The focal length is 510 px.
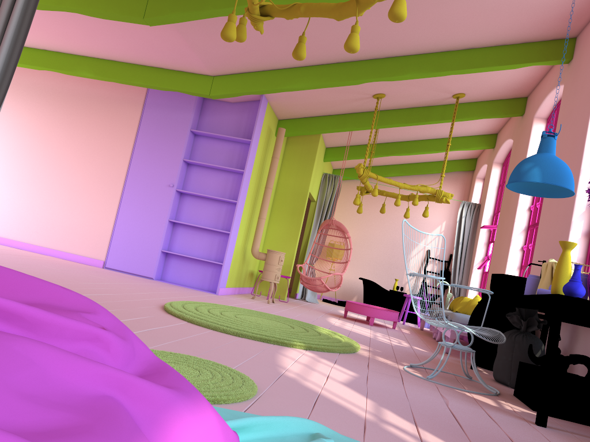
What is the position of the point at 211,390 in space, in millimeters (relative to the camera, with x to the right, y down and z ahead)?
(-362, 706, 2203)

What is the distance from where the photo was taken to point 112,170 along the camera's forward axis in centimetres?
789

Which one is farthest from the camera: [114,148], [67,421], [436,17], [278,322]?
[114,148]

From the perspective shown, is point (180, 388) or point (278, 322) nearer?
point (180, 388)

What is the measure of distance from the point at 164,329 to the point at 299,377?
3.76 feet

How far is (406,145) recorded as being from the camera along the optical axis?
1051cm

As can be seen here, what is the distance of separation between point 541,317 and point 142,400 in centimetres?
495

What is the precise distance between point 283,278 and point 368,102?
3.53 meters

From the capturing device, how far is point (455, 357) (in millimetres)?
6062

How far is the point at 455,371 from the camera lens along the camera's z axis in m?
4.77

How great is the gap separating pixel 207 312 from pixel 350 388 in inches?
78.9

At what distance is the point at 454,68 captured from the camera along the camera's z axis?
21.2 feet

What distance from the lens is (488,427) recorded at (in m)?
2.77

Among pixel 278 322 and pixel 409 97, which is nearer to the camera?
pixel 278 322

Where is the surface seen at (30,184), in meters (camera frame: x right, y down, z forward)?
(-4.18, -0.67, 8.07)

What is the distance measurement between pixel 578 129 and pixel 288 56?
11.3ft

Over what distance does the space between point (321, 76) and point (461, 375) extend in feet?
13.5

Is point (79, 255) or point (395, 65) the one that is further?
point (79, 255)

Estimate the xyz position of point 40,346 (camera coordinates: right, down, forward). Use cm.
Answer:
(-48, 23, 96)

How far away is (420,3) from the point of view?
5.37 metres

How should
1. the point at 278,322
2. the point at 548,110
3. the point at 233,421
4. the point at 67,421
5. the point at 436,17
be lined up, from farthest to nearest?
1. the point at 548,110
2. the point at 436,17
3. the point at 278,322
4. the point at 233,421
5. the point at 67,421

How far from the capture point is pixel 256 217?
28.6ft

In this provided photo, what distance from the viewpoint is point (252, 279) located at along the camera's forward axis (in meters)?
9.36
